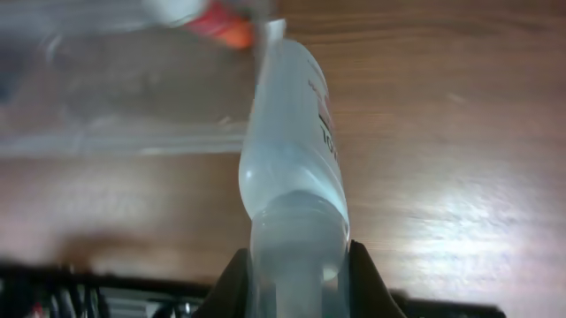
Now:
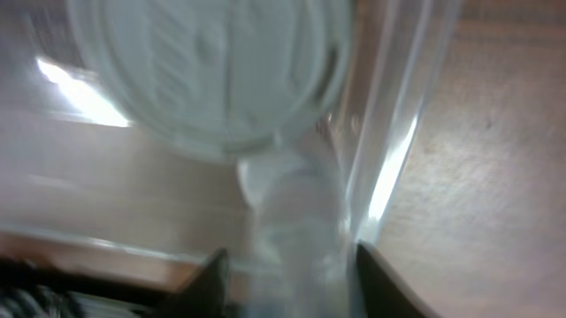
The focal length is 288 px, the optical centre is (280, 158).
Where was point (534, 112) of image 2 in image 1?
[387, 78]
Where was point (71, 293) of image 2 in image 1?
[100, 288]
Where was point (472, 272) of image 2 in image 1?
[405, 212]
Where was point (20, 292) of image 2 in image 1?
[62, 291]
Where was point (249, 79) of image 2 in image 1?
[227, 84]
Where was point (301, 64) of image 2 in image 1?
[254, 72]
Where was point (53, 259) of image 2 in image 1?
[90, 261]
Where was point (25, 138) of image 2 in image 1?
[92, 147]
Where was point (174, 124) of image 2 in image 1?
[185, 119]
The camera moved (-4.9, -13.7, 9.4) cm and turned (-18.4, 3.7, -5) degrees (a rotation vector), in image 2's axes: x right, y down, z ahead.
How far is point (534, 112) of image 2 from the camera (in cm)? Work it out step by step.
Match in image 1: (387, 78)
Lens distortion: small
Corrected for the turn = (387, 78) rotated by (18.4, -3.7, 5) degrees = (392, -21)
Disparity in x = 392 - 534 = -142 px
Pixels from centre = 392 - 280 = 112 px
Depth = (focal length × move right - pixels from centre × move ahead) / disparity = (288 × (-4.9) - 112 × 9.4) / (-142) = (-1411.2 - 1052.8) / (-142) = -2464 / (-142) = 17.4 cm
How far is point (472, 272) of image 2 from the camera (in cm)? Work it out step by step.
Match in image 1: (405, 212)
Lens distortion: small
Corrected for the turn = (405, 212) rotated by (18.4, -3.7, 5) degrees = (381, 128)
Disparity in y = 128 - 272 = -144 px
Pixels from centre = 128 - 158 = -30 px
Depth = (focal length × move down - pixels from centre × move ahead) / disparity = (288 × (-13.7) - (-30) × 9.4) / (-144) = (-3945.6 - (-282)) / (-144) = -3663.6 / (-144) = 25.4 cm
